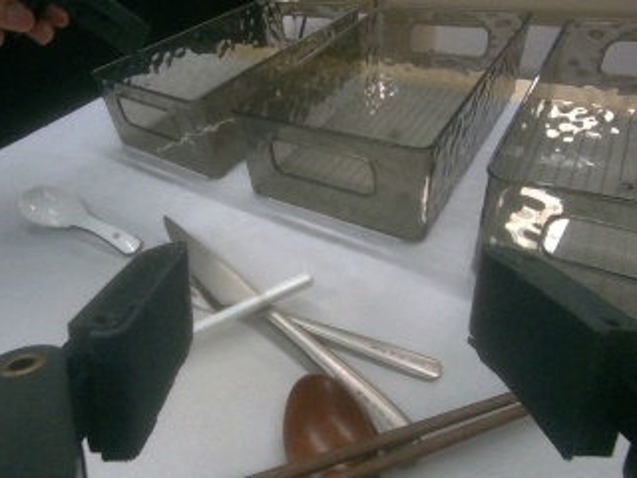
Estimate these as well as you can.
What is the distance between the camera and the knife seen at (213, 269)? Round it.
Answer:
about 0.28 metres
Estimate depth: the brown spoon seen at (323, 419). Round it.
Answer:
about 0.20 metres
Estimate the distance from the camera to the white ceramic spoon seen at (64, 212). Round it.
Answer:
about 0.35 metres
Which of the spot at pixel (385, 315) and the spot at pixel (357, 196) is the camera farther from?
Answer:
the spot at pixel (357, 196)
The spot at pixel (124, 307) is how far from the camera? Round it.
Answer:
about 0.07 metres
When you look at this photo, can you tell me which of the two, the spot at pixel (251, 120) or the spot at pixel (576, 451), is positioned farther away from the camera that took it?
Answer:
the spot at pixel (251, 120)
